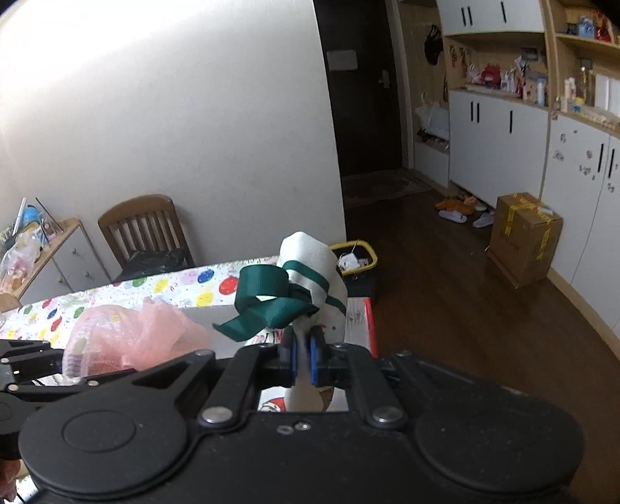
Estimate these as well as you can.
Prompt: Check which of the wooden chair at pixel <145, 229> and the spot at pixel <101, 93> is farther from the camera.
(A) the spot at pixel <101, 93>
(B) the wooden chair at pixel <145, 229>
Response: B

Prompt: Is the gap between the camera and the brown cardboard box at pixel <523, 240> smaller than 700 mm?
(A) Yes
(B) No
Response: B

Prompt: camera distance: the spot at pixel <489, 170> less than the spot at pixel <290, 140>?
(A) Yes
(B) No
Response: B

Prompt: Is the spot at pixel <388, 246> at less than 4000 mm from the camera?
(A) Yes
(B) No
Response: A

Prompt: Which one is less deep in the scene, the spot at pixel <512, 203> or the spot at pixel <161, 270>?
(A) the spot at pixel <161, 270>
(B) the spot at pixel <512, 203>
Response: A

